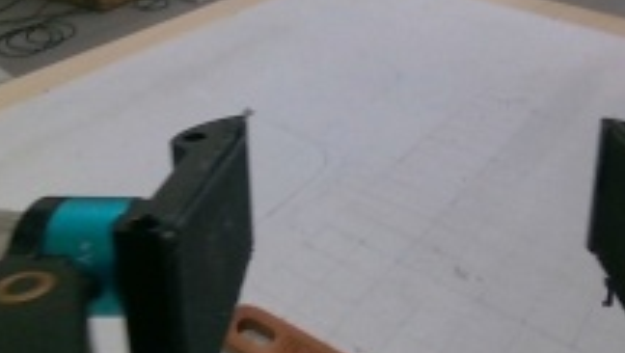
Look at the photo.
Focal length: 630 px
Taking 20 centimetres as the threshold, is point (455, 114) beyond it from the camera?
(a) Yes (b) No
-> a
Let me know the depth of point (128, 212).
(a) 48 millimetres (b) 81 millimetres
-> b
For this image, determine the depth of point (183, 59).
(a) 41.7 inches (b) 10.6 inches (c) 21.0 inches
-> c
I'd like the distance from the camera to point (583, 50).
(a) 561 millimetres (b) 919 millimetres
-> a
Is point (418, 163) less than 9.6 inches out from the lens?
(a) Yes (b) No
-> b
